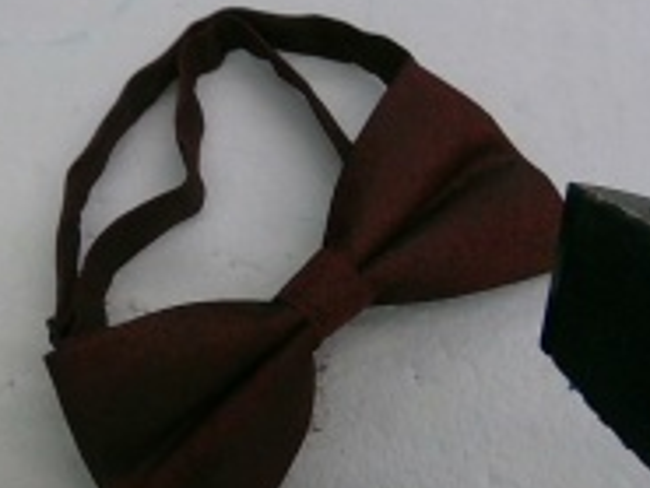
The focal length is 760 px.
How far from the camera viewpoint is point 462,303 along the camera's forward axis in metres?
0.192

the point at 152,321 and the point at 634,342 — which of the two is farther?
the point at 152,321

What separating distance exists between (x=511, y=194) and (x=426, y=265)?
2.9 centimetres

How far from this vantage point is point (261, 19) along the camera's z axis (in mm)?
217

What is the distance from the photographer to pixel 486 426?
179 millimetres

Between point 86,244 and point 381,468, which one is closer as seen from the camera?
point 381,468

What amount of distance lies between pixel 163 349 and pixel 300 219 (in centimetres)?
5.9

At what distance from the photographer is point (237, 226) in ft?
0.653

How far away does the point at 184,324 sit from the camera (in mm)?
158

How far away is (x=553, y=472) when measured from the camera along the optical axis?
0.175 m

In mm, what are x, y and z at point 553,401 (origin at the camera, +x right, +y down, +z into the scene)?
(48, 34, 182)

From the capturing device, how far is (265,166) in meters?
0.207

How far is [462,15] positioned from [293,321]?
11.9 cm

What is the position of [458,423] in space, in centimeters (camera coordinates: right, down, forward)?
(2.7, 3.9, 17.9)

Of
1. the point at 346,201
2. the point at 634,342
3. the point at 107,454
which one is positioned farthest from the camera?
the point at 346,201

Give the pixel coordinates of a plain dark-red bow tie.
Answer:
(240, 398)

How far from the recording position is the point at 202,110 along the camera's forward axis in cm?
21.5

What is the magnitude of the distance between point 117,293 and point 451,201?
0.274 ft
